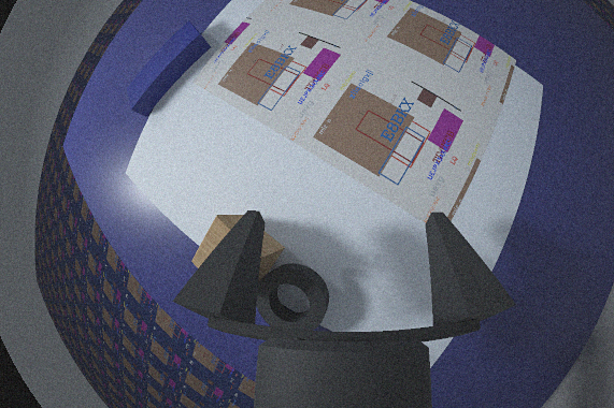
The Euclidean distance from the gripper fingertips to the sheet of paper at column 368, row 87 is 120 millimeters.
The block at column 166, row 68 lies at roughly 187 millimeters from the camera.
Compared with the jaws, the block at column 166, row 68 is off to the left.
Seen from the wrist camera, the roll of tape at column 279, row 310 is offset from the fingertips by 52 millimeters left.
